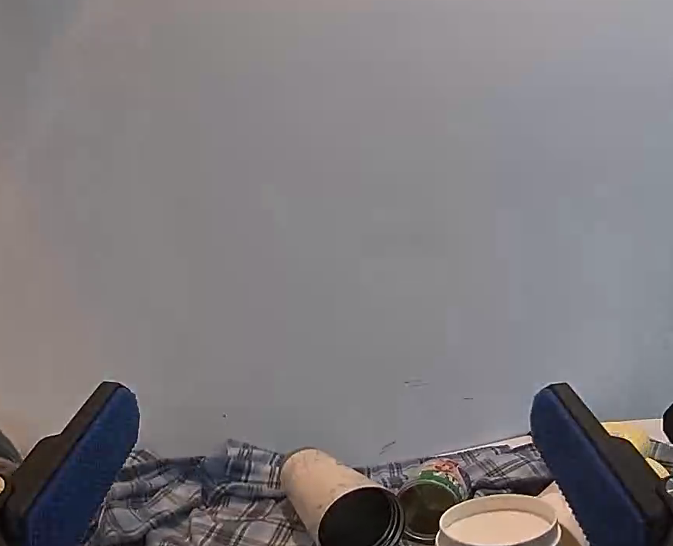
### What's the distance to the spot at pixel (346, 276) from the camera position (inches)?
24.4 inches

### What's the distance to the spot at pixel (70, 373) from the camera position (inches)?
22.5 inches

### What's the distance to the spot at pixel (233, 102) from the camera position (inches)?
23.7 inches

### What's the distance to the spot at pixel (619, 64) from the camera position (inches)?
27.1 inches

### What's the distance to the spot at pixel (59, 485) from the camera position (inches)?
2.9 inches

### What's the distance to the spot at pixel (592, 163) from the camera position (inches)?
26.5 inches

